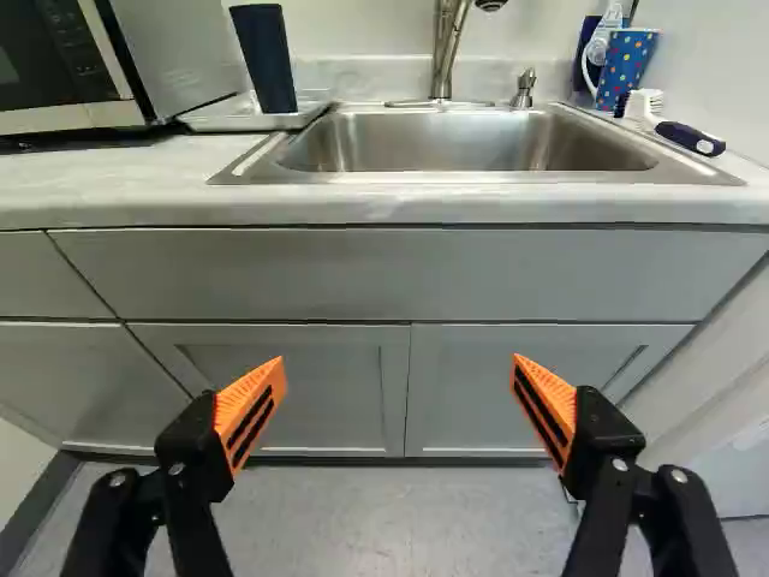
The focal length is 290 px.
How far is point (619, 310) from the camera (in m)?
0.409
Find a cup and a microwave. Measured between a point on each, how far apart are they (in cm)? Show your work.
Cup: pixel (631, 45), depth ≈ 52.0 cm
Microwave: pixel (84, 63), depth ≈ 37.7 cm
Gap across the image ≈ 89.2 cm
Depth gap = 52.0 - 37.7 = 14.3 cm
Straight-line distance = √(gap across the image² + depth gap²) = √(89.2² + 14.3²) = 90.3 cm
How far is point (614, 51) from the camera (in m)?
0.547
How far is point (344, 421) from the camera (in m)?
0.628
